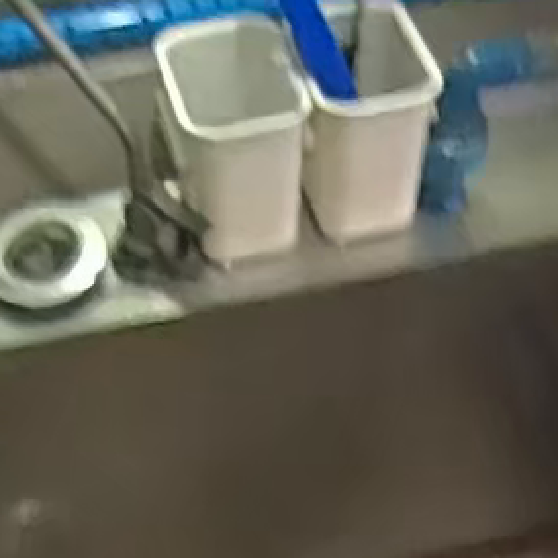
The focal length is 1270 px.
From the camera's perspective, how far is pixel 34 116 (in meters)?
0.723

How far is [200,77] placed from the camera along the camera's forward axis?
0.704 m

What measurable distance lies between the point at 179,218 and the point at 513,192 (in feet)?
0.977

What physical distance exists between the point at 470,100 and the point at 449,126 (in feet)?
0.063

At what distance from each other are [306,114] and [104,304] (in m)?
0.169

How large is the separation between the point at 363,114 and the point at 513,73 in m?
0.087

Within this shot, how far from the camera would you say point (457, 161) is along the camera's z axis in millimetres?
731

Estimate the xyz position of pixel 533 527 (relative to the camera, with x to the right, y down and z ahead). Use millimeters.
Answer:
(216, 211, 1090)

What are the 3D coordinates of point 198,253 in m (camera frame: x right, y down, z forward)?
(-0.046, -0.015, 0.732)

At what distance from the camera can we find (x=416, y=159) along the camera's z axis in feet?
2.338

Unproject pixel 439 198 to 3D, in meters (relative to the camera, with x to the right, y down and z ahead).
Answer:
(0.094, -0.047, 0.746)

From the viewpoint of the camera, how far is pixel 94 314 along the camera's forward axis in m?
0.732

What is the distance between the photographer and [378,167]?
707 millimetres

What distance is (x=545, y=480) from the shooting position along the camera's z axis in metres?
1.080

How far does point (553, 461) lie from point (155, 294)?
478 millimetres

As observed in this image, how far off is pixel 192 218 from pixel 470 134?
0.539 feet

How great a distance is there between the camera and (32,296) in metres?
0.708

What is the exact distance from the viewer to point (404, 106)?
683 millimetres
